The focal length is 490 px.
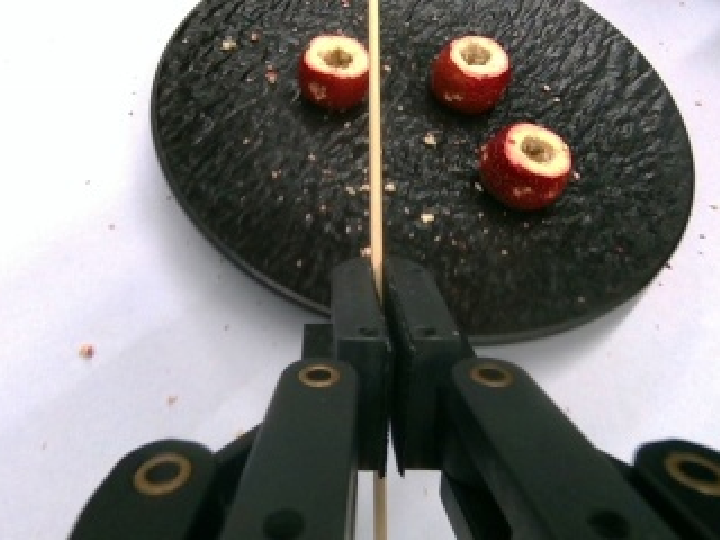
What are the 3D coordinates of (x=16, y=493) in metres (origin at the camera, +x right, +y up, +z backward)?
(-0.096, -0.063, -0.129)

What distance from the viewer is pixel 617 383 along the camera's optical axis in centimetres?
17.0

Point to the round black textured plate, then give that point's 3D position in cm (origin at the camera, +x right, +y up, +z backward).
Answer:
[221,203], at (-4.6, 2.2, -16.0)

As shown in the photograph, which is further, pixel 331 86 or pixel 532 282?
pixel 331 86

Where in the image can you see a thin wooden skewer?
(372, 136)

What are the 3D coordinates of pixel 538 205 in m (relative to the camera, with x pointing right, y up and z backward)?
(0.064, 0.023, -0.181)

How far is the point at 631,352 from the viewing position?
17.7 cm

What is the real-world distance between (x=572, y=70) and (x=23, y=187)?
0.769ft

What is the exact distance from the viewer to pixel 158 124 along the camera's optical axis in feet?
0.55

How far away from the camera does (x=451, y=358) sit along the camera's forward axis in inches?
3.03

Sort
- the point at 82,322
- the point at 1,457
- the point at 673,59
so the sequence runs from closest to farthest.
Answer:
the point at 1,457, the point at 82,322, the point at 673,59

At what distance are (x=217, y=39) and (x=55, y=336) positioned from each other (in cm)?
13.3

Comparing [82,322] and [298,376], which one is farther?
[82,322]

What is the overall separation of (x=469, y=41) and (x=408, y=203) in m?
0.08

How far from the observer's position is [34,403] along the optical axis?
14.0cm

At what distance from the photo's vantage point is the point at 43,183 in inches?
6.98

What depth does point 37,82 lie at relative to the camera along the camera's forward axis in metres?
0.20

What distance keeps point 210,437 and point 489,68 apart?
17.1 centimetres

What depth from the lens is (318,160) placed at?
0.19m
